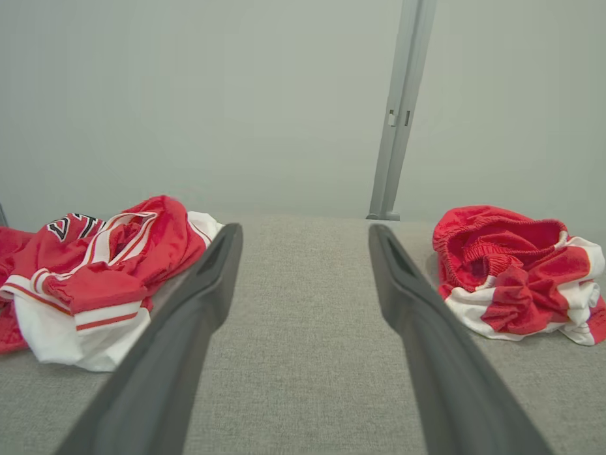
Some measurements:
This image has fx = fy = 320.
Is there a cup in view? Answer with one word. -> No
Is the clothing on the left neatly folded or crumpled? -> crumpled
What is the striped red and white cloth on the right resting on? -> a grey fabric-like surface
When you look at this photo, can you tell me which of the two, point 569,444 or the garment at pixel 521,283, is positioned farther away from the camera that took it? -> the garment at pixel 521,283
